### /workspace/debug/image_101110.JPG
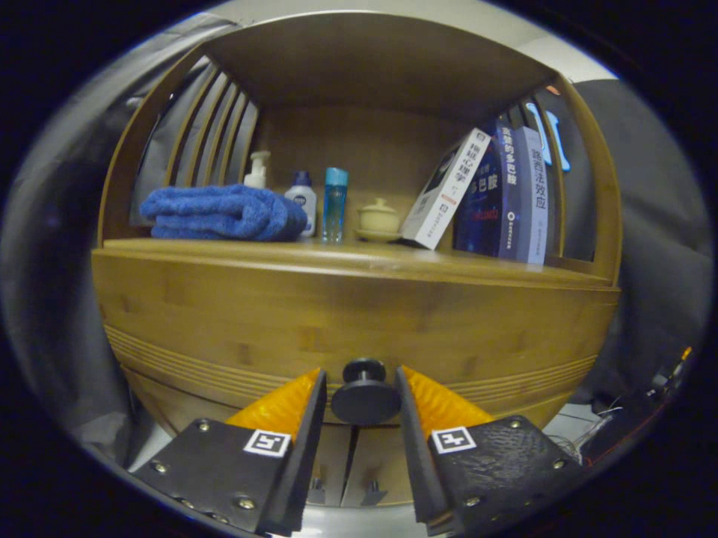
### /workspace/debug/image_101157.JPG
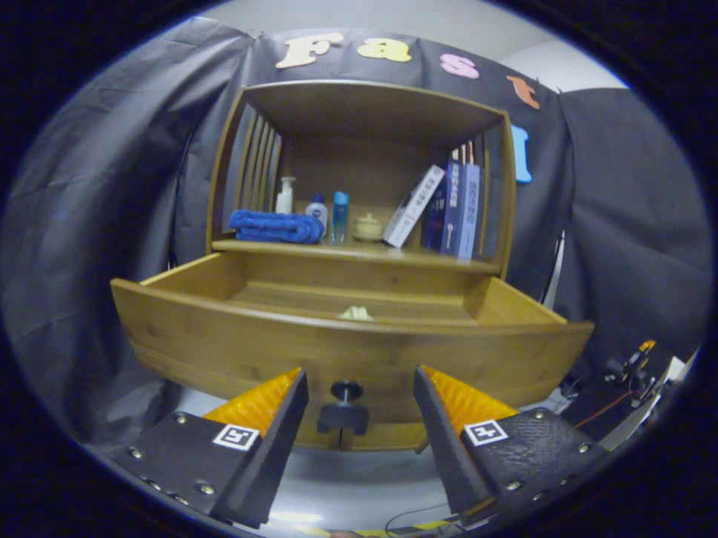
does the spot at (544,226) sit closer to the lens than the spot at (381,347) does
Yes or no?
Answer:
No.
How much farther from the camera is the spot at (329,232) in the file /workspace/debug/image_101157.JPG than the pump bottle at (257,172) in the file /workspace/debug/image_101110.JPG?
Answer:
30.0 cm.
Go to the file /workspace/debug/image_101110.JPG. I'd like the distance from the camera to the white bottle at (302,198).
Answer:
41.4 cm.
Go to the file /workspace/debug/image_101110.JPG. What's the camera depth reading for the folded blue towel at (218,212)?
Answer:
19.3 cm.
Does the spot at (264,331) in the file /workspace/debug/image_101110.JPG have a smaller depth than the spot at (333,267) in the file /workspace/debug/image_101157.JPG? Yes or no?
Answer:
Yes.
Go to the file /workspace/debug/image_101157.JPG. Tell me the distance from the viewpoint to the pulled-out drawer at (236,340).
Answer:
16.2 cm.
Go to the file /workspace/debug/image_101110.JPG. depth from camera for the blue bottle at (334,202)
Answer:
40.9 cm.
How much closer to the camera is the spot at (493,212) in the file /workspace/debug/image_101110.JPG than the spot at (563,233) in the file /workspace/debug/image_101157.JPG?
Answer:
55.8 cm.
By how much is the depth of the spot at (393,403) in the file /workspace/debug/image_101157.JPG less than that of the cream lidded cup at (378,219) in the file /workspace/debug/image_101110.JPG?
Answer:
21.7 cm.
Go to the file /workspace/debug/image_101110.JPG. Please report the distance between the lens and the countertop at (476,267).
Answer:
14.7 cm.
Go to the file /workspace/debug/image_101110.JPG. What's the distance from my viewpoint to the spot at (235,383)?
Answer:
14.6 cm.
